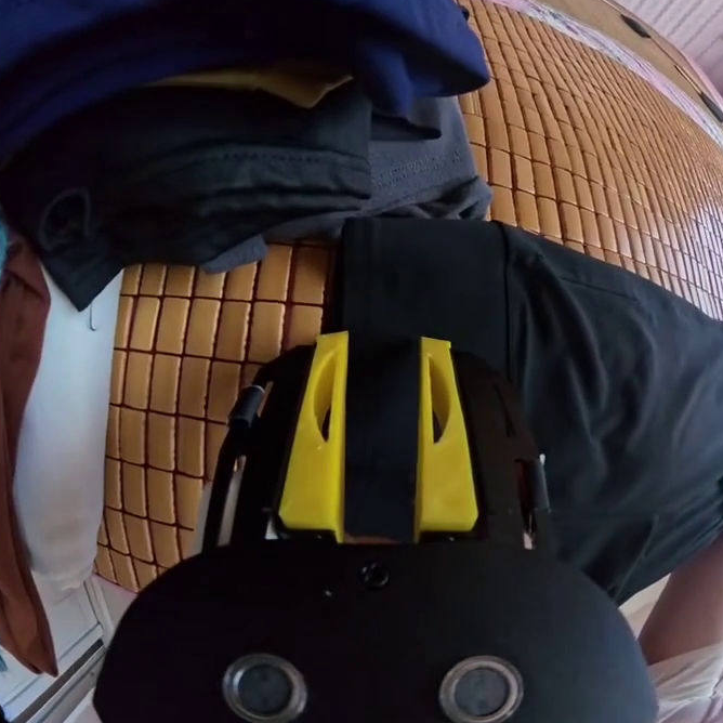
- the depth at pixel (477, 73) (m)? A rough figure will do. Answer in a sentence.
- The distance between the camera and pixel (477, 73) comes out to 0.09 metres.
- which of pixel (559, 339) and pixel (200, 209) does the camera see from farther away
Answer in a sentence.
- Between pixel (200, 209) and pixel (559, 339), the one that lies farther from the camera is pixel (559, 339).
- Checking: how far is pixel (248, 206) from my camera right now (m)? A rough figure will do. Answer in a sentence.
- From the viewpoint of this photo, pixel (248, 206) is 0.11 metres away.
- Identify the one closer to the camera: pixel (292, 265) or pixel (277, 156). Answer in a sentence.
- Between pixel (292, 265) and pixel (277, 156), the lens is nearest to pixel (277, 156).
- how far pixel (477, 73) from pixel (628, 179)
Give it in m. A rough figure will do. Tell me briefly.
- The distance separating pixel (477, 73) and pixel (628, 179) is roughly 0.33 metres.
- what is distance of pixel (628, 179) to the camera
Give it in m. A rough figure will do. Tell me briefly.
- Looking through the camera, pixel (628, 179) is about 0.24 metres away.
